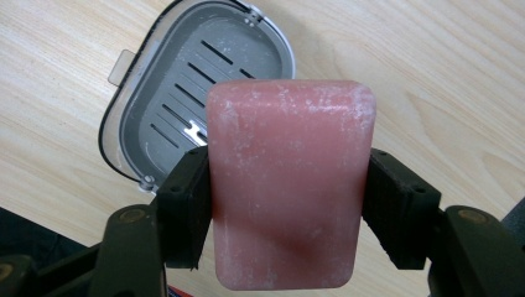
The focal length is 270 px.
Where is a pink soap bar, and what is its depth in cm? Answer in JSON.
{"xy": [290, 126], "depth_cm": 7.9}
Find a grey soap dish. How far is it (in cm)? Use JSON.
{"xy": [213, 42], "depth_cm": 16.9}
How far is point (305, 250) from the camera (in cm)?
9.1
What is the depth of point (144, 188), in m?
0.173
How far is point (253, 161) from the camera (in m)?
0.082
